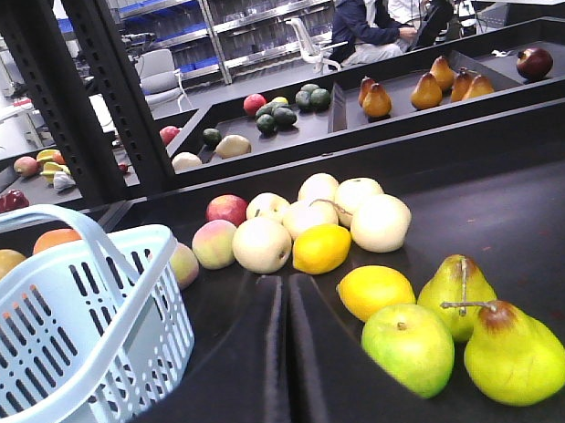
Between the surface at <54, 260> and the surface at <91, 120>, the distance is 461 mm.
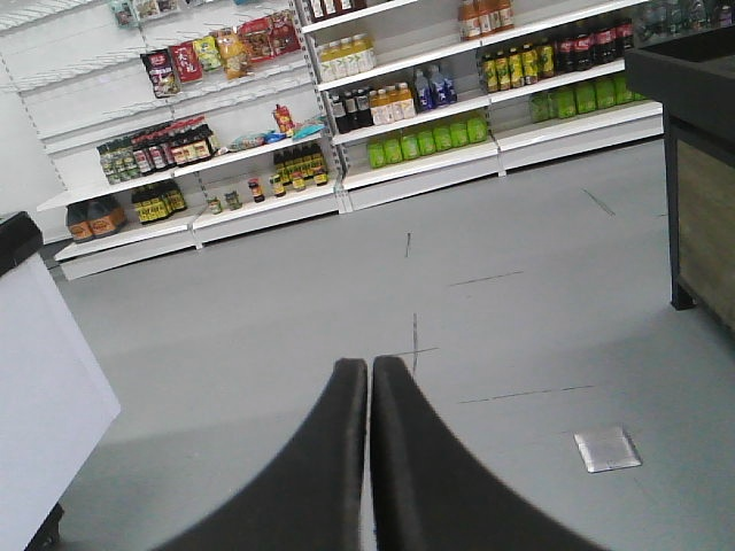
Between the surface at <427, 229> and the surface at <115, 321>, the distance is 1551 mm.
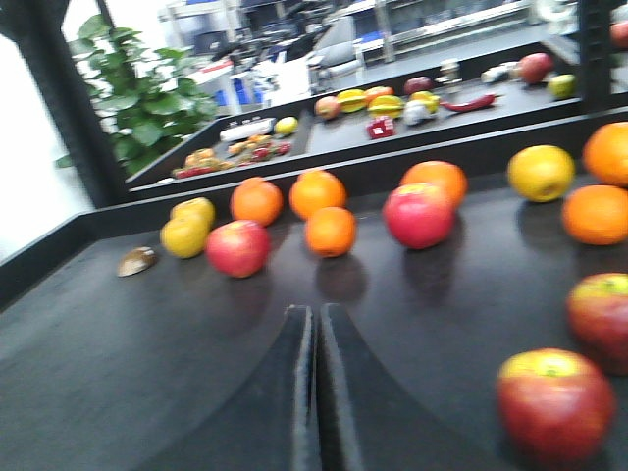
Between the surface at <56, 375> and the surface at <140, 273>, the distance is 270 mm.
